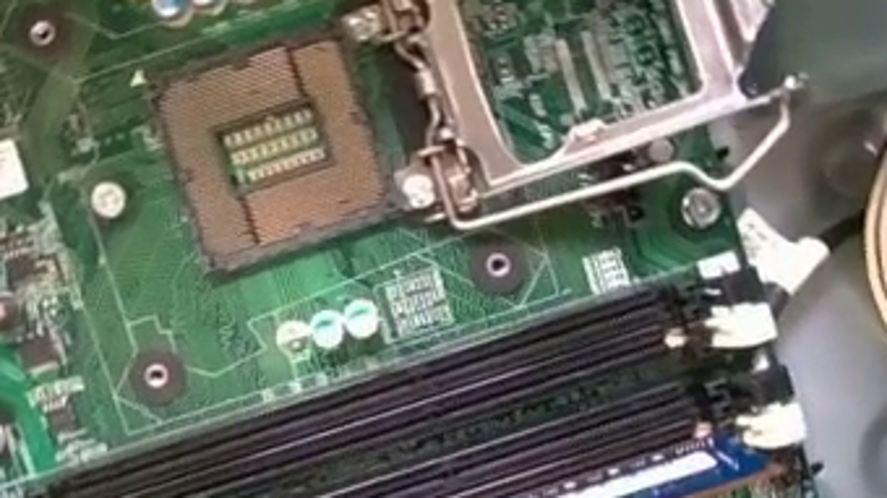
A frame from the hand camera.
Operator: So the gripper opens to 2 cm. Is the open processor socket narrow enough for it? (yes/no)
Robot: no
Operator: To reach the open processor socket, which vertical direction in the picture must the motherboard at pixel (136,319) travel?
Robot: up
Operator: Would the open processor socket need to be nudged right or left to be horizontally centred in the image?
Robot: right
